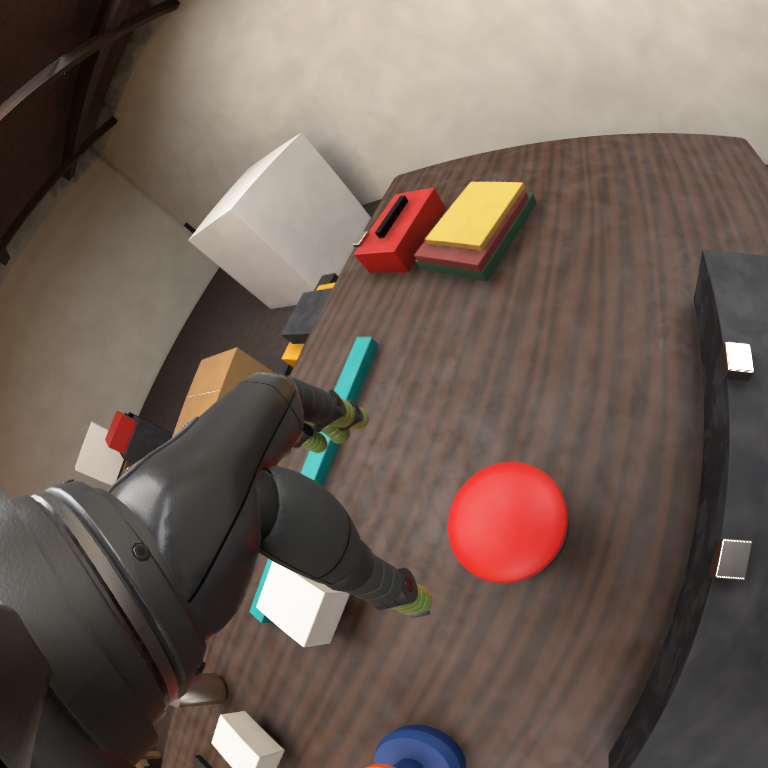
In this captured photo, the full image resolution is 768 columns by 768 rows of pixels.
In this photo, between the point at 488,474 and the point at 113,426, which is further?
the point at 113,426

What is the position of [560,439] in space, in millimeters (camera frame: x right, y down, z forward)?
(202, 63, 357)

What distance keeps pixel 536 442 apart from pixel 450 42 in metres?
2.172

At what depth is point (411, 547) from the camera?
392 millimetres

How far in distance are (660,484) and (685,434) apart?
64 millimetres

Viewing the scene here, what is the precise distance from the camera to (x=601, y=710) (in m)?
0.183

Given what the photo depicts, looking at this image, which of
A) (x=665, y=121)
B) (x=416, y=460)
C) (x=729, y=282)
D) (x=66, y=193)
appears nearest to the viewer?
(x=729, y=282)

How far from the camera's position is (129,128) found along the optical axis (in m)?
2.243

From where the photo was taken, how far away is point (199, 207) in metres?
3.391

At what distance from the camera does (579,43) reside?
3.126 feet

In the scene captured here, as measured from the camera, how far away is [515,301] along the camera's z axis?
1.570 feet

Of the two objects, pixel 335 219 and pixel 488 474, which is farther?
pixel 335 219

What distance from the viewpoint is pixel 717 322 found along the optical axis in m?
0.228

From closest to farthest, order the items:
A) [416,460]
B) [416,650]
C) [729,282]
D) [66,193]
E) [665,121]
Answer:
1. [729,282]
2. [416,650]
3. [416,460]
4. [665,121]
5. [66,193]

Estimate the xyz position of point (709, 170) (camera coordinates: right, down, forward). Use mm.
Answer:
(616, -404, 352)

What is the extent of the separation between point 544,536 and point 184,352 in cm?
412.7

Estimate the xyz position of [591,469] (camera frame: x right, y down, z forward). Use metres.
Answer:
(0.226, 0.093, 0.322)

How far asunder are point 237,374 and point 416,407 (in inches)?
61.95

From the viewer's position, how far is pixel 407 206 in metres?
0.656

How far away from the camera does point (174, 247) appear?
3810mm

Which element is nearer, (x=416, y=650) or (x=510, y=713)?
(x=510, y=713)

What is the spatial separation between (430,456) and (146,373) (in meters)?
4.529

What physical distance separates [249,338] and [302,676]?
2633 mm
